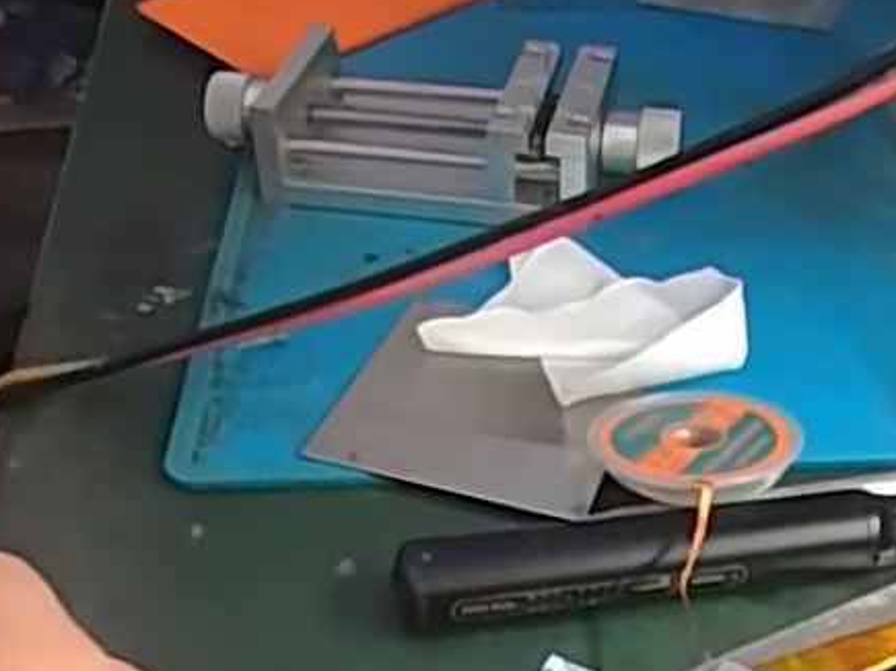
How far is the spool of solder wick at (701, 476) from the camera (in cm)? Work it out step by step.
Opposite edges: (800, 434), (676, 586)
Physical size ≈ 4.3 cm
Apparent size = √((800 - 676)² + (586 - 434)²) = 196 px
Focal length ≈ 1340 px
Depth = focal length · physical size / apparent size = 1340 · 4.3 / 196 = 29.4 cm
